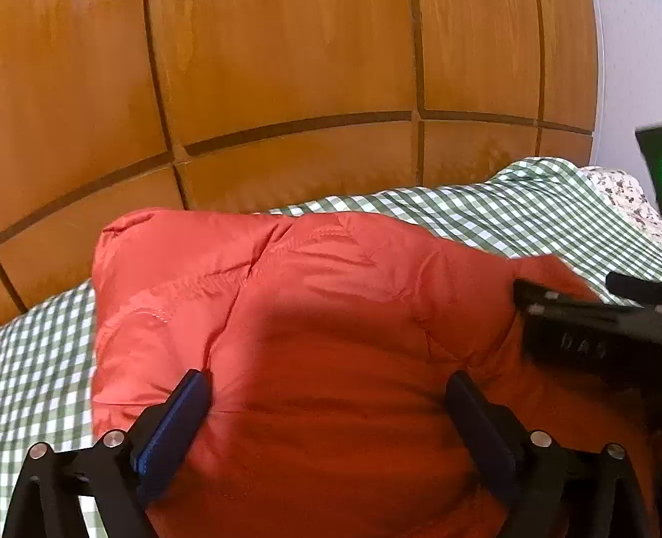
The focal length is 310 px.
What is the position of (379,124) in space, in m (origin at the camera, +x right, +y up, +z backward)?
(0.080, 0.241, -0.472)

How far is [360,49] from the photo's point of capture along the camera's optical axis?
38.6cm

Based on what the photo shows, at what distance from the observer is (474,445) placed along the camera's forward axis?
8.1 cm

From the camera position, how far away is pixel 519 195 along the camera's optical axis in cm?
50.4

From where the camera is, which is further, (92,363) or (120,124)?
(120,124)

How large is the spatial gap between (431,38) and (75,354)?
2.306ft

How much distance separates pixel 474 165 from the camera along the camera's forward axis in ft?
1.969

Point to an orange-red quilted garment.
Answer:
(328, 309)

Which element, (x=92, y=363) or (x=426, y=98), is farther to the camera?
(x=426, y=98)

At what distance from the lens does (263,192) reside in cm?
45.6

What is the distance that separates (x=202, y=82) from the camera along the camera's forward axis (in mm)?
330

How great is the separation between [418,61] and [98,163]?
51.9 cm

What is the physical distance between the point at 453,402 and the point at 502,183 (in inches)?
23.56

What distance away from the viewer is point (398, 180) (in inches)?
21.47

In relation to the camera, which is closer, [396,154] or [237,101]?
[237,101]

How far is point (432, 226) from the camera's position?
1.313ft

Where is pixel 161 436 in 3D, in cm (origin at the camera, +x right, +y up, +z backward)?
(-4.8, -4.6, -6.8)

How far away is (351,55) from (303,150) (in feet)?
0.559

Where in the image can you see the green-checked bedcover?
(3, 384)
